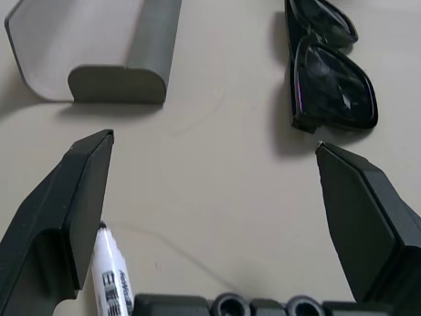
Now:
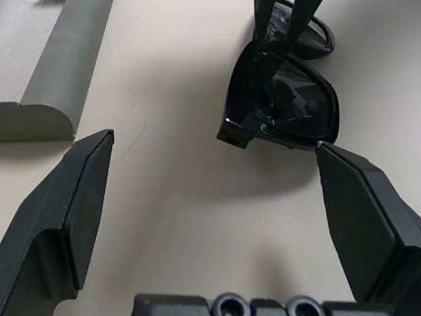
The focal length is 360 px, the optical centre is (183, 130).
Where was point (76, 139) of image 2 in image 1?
[164, 103]
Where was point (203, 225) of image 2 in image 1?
[281, 174]
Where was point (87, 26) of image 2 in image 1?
[170, 9]
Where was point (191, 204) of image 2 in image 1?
[270, 158]
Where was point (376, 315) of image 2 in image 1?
on the gripper
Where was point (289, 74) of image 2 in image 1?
moved
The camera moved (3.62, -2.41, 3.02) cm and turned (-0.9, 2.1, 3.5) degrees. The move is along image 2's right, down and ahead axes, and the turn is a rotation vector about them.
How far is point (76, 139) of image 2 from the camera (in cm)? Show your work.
Same point in image 1: (164, 103)
Lens distortion: small
Corrected for the turn = (164, 103) rotated by (0.9, -2.1, -3.5) degrees = (149, 99)
Shift in x = 149 - 76 = 73 px
Pixels from centre = 149 - 183 = -34 px
Depth = (focal length * move right - pixels from centre * move ahead) / shift = (360 * 3.62 - (-34) * 3.02) / 73 = (1303.2 - (-102.68)) / 73 = 1405.88 / 73 = 19.3 cm
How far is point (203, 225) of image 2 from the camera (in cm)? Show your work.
Same point in image 1: (281, 174)
Lens distortion: small
Corrected for the turn = (281, 174) rotated by (0.9, -2.1, -3.5) degrees = (269, 162)
Shift in x = 269 - 203 = 66 px
Pixels from centre = 269 - 183 = 86 px
Depth = (focal length * move right - pixels from centre * move ahead) / shift = (360 * 3.62 - 86 * 3.02) / 66 = (1303.2 - 259.72) / 66 = 1043.48 / 66 = 15.8 cm
